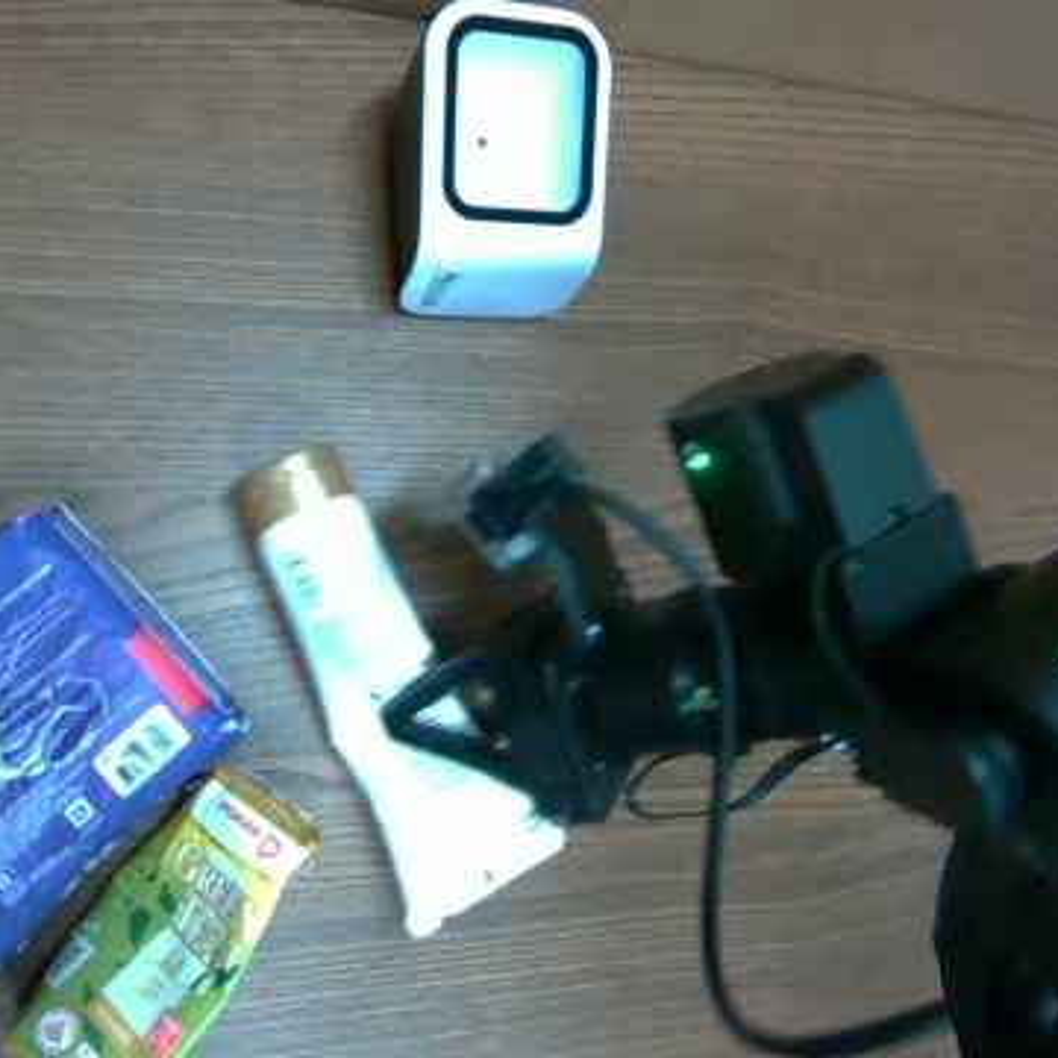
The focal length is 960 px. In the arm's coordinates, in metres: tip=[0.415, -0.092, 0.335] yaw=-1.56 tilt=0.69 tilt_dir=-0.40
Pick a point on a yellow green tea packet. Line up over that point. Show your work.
Yellow green tea packet: pixel (160, 950)
Where the gripper would land: (184, 736)
Gap right in the image ≈ -0.005 m
Gap up in the image ≈ -0.082 m
Image right, in the arm's axes = (cos(yaw), sin(yaw)) = (cos(-1.56), sin(-1.56)) = (0.011, -1.000)
Image up, in the arm's axes = (-sin(yaw), cos(yaw)) = (1.000, 0.011)
Move = gap right × image right + gap up × image up = -0.005 × (0.011, -1.000) + (-0.082) × (1.000, 0.011) = (-0.082, 0.004) m
Goal = tip + move = (0.415, -0.092) + (-0.082, 0.004) = (0.333, -0.088) m
Length of the move = √((-0.082)² + 0.004²) = 0.082 m
Lined up already (within 0.02 m)? 0.082 ≥ 0.02, so no
